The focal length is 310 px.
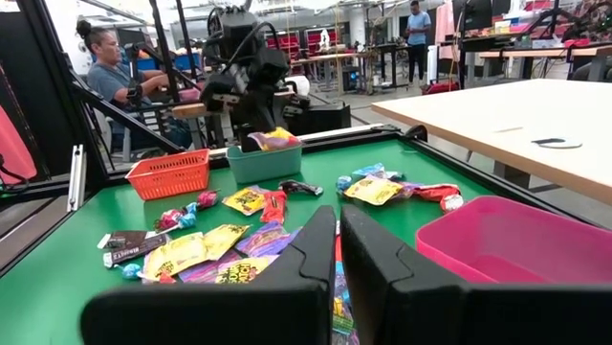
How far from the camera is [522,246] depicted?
1.063ft

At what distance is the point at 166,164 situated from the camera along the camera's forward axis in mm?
703

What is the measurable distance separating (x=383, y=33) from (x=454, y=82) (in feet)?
4.661

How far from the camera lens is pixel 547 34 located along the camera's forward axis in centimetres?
302.8

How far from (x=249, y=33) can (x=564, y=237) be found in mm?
491

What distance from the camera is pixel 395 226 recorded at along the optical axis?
429 mm

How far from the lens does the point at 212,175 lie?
0.731 m

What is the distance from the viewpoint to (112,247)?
17.81 inches

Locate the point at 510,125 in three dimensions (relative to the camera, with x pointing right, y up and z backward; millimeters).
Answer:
(496, 115, -747)

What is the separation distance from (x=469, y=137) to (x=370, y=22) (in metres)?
4.330

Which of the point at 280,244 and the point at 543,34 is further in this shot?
the point at 543,34

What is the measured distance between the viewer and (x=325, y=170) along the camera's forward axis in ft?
2.222

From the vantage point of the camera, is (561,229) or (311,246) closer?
(311,246)

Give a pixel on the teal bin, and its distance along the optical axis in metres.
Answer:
(264, 163), 0.649 metres

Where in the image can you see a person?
(108, 81)

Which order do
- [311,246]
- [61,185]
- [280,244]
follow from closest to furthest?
[311,246] < [280,244] < [61,185]

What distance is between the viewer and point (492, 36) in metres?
3.311

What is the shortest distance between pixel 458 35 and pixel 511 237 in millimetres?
3891

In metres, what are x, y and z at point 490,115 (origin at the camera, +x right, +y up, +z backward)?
(0.509, 0.158, -0.851)
